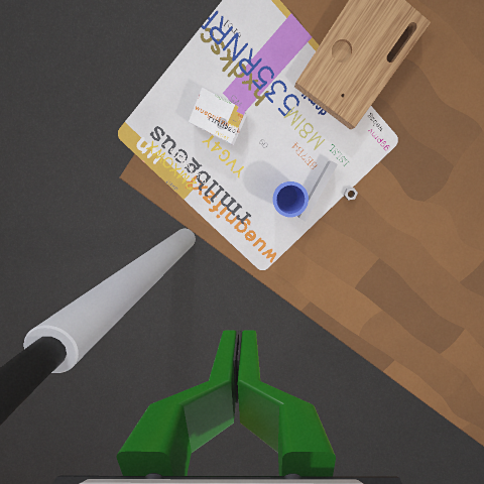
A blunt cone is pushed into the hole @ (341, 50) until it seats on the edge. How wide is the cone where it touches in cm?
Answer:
2.6
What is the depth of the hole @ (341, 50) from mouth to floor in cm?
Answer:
0.6
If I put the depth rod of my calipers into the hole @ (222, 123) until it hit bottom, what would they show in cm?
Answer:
0.8
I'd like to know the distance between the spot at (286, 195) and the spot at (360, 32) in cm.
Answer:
21.8
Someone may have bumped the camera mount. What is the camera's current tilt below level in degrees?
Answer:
76
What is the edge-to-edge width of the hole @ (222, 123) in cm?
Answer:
1.5
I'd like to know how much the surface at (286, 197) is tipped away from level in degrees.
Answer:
0
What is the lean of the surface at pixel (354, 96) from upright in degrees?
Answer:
90
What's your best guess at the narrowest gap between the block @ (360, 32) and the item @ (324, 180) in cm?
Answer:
5.1
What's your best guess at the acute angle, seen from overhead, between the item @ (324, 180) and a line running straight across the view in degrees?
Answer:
63
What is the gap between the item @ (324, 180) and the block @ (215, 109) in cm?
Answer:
13.0
